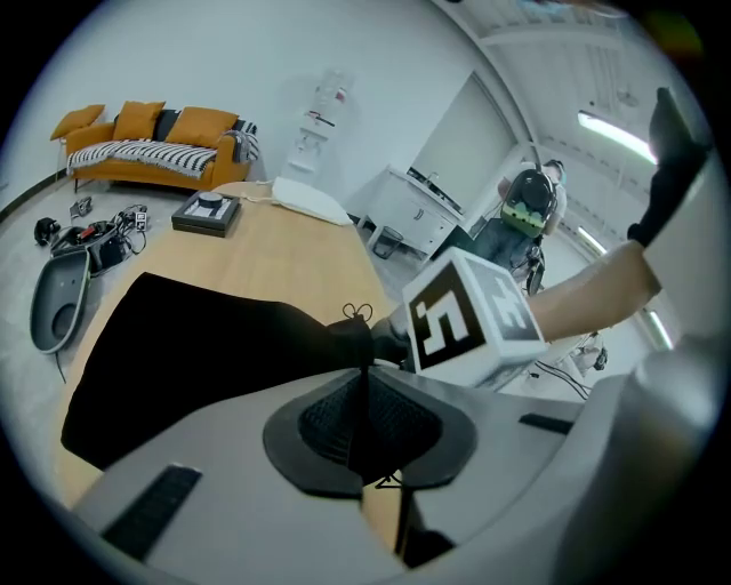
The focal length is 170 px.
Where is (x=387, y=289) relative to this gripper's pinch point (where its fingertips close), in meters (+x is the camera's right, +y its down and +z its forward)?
(0.174, -0.039, 1.210)

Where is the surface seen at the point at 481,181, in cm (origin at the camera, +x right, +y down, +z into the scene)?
(189.8, -173.1, 221.3)

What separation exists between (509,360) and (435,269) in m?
0.069

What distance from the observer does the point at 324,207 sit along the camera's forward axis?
57.4cm

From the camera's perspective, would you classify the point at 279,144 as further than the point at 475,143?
No

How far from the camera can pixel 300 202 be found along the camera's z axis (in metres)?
0.504

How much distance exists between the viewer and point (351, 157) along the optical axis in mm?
1469

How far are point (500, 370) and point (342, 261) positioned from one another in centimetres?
39.0

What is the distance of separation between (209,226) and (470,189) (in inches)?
125.48

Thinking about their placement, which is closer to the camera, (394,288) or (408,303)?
(408,303)

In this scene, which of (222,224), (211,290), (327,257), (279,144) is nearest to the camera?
(211,290)

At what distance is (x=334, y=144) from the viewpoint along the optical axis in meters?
1.338

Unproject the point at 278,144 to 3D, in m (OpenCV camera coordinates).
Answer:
(-0.775, -1.292, 1.190)

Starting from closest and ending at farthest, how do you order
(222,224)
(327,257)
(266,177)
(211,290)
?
(211,290) → (222,224) → (327,257) → (266,177)

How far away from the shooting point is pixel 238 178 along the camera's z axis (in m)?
1.025

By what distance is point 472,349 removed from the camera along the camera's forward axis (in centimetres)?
7.1

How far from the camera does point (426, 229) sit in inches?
72.29

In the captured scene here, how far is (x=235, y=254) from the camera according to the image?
10.62 inches

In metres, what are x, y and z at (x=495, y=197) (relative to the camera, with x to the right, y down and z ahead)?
(2.231, -1.549, 2.323)

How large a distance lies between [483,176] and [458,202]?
2.056 feet

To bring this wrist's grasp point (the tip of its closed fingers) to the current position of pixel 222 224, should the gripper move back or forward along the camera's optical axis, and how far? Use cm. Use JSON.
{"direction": "forward", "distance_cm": 15.8}

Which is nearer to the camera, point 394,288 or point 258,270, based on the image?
point 258,270

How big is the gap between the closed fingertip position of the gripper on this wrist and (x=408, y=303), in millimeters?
52

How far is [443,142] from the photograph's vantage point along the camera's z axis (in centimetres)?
164.3

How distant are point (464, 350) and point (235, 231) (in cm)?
42.5

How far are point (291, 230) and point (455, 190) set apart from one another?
2.746 metres

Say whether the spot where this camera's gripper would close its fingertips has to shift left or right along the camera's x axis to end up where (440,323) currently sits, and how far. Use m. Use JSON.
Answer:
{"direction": "right", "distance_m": 0.036}
